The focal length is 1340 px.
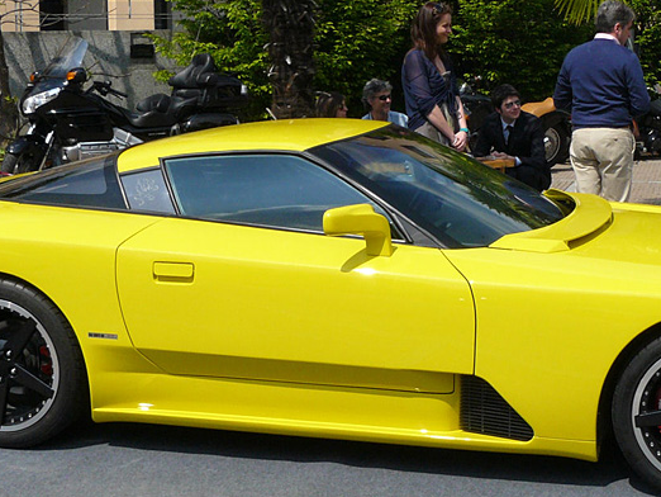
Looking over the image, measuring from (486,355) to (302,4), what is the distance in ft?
18.4

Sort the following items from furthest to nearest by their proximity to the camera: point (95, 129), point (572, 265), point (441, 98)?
point (95, 129) → point (441, 98) → point (572, 265)

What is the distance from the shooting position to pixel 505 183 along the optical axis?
6.05m

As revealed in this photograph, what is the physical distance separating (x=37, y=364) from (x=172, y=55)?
11.0 m

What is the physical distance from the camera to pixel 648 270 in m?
4.89

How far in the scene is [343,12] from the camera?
53.6ft

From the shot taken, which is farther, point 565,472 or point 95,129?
point 95,129

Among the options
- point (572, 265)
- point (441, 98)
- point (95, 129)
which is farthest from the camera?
point (95, 129)

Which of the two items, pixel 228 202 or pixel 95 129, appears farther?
pixel 95 129

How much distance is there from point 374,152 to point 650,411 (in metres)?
1.66

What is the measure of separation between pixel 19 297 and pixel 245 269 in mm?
996

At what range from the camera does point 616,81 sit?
347 inches

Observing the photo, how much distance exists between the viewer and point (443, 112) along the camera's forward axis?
8.98m

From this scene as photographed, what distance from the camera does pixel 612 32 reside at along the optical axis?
885cm

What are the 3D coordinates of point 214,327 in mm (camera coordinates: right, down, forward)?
(-453, 311, 5266)

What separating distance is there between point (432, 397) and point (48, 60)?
39.5 ft

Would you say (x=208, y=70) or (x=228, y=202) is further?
(x=208, y=70)

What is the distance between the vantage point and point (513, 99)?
29.2 ft

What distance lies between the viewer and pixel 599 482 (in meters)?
5.10

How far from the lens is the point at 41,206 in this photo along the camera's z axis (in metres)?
5.80

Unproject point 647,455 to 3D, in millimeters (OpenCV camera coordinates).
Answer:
(1165, 761, 4843)

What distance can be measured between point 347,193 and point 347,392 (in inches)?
31.4

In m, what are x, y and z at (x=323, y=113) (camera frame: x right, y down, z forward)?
(-0.05, -0.91, 9.09)
